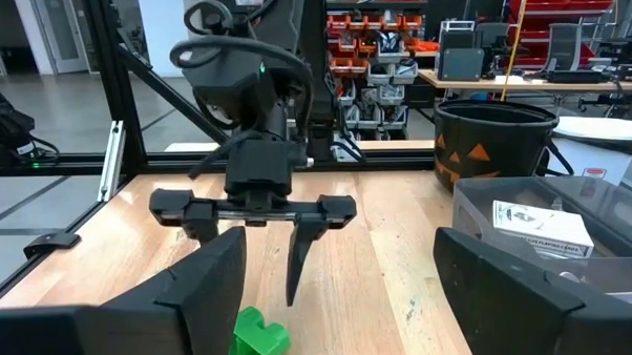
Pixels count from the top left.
Q1. Tell me the distance between the surface at (624, 130) and the surface at (348, 63). (Unit: inches) Just the number.
A1. 57.8

Q2. Distance of the surface at (553, 347) from the lens? (Unit: inches) Just the number.
A2. 2.5

Q3. What's the distance between the surface at (376, 151) and the surface at (553, 347)? (Unit: inches) Just the number.
A3. 25.1

Q4. Judge whether the surface at (184, 262) lies more than 2 inches away from the camera.
A4. yes

Q5. is the surface at (348, 63) nearer to camera compared to the surface at (483, 140)
A5. no

Q6. Work out how far the surface at (556, 266) is from the surface at (184, 262). (Unit: inches) Just the number.
A6. 14.0

